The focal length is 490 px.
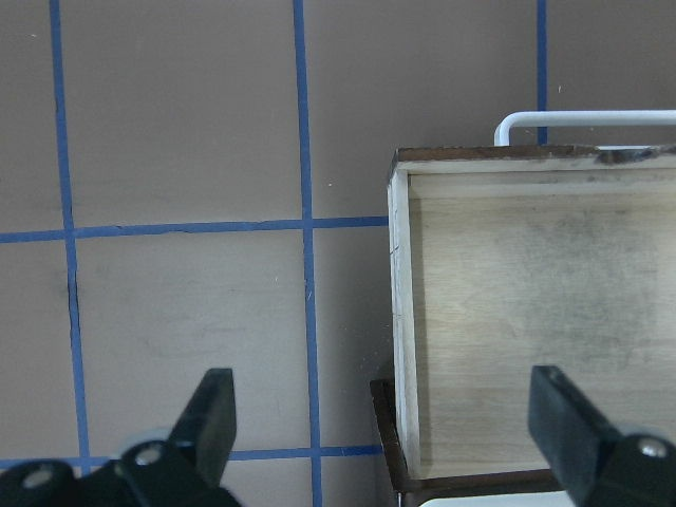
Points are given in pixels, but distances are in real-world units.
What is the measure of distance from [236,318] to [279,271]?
64 mm

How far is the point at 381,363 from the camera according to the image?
1.651 feet

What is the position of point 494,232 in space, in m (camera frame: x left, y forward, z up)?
(-0.119, 0.396, 0.015)

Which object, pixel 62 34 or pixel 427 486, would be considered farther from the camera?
pixel 62 34

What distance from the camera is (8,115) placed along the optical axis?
0.485m

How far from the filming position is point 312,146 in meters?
0.491

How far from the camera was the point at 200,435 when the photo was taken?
0.112 meters

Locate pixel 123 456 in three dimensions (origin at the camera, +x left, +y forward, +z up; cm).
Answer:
(4.4, 9.8, -4.1)

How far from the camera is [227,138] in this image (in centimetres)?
49.0

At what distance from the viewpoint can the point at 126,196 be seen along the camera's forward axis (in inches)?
19.34

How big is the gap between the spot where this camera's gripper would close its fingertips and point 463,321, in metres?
0.241

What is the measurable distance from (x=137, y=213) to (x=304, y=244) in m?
0.169

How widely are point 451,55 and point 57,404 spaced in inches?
20.87

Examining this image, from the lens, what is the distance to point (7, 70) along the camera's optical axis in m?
0.483

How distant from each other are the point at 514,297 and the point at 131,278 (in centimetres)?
36.5

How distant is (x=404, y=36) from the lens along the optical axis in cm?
48.6

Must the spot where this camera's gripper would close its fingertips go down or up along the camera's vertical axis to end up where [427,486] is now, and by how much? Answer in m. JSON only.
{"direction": "down", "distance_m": 0.102}

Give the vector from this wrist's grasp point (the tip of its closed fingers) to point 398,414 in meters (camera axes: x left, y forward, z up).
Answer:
(-0.028, 0.208, -0.082)

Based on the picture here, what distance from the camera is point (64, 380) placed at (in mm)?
500

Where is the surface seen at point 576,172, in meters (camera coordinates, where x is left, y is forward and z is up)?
(-0.166, 0.357, 0.057)

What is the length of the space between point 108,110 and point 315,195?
0.221m

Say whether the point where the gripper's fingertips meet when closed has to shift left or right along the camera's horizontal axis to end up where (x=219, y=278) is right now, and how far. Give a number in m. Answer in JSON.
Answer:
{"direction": "left", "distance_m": 0.139}

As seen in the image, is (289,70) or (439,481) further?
(289,70)

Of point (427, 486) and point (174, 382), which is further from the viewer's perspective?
point (174, 382)

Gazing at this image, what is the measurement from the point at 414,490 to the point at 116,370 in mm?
343
